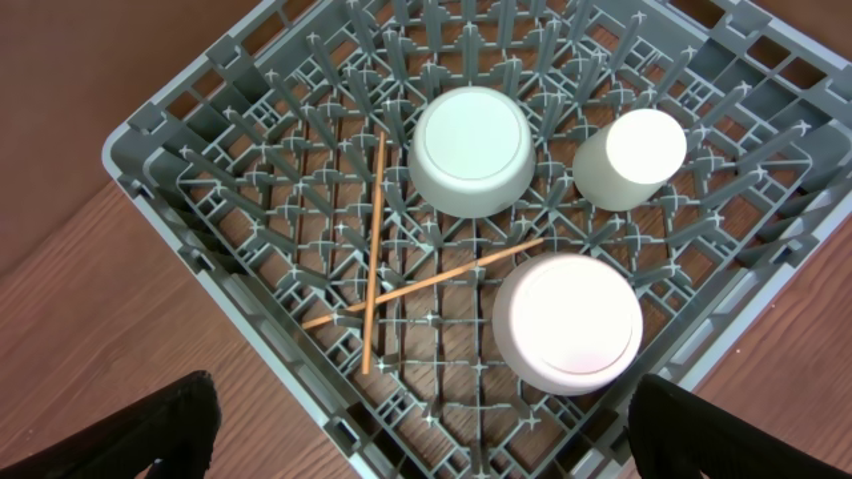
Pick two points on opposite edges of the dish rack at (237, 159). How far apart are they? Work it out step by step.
Actual size ≈ 50.9 cm
Edge pixels: (164, 238), (826, 238)
Size in pixels = 826 − 164 = 662 px
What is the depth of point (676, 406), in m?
0.08
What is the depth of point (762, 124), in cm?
41.7
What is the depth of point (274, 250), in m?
0.45
